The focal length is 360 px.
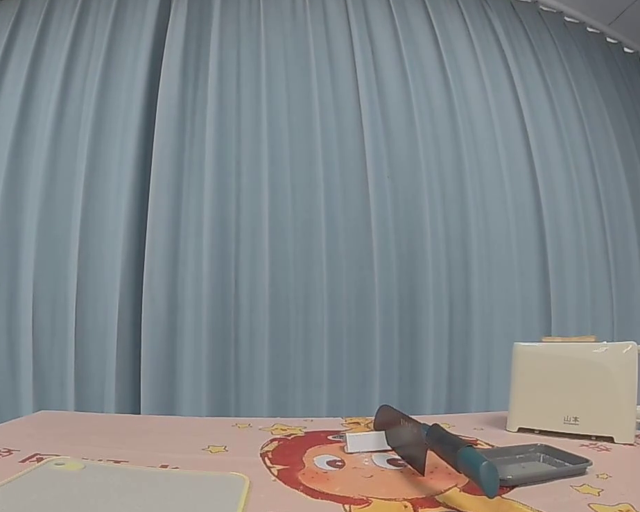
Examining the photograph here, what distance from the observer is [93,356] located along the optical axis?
106.0cm

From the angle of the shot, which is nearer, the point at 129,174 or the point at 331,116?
the point at 129,174

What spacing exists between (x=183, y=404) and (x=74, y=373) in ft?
1.368

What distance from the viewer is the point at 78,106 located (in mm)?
1305

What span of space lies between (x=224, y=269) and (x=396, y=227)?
654 mm

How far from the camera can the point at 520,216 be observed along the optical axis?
4.943ft

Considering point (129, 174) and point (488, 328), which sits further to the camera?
point (488, 328)

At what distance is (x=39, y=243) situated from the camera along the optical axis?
1.127 m

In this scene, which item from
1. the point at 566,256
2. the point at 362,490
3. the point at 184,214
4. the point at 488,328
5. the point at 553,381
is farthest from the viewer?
the point at 566,256

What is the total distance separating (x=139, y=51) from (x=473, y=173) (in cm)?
147.9

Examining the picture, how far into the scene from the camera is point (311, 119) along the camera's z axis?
143.7 cm

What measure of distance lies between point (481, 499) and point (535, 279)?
137.8 centimetres

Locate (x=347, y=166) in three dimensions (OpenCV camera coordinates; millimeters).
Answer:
(107, -337, 1415)

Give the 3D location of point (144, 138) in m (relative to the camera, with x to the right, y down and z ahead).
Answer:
(-0.646, -0.482, 1.296)

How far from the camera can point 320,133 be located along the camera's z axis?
4.645 ft

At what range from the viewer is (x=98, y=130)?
4.184 feet

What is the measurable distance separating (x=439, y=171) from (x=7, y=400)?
1936mm

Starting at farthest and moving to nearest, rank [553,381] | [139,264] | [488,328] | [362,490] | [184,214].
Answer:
[488,328], [184,214], [139,264], [553,381], [362,490]

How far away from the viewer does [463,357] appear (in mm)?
1338

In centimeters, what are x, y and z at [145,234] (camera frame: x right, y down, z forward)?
(-60.8, -9.5, 120.6)

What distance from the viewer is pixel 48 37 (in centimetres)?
138.3

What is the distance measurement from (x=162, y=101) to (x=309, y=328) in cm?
103.7

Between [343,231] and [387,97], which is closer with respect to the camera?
[343,231]
